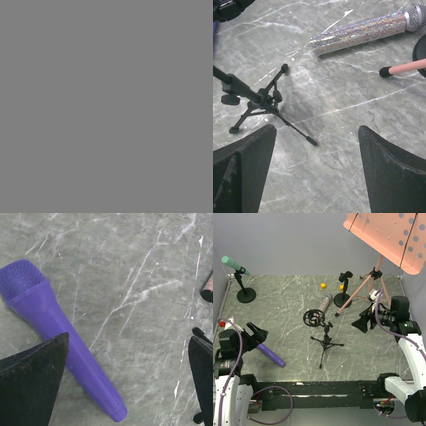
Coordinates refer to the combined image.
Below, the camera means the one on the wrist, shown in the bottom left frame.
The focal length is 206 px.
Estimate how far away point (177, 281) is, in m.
0.381
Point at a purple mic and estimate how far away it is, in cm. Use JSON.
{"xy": [45, 317], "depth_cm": 21.6}
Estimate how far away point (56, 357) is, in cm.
12.6
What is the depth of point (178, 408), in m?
0.374
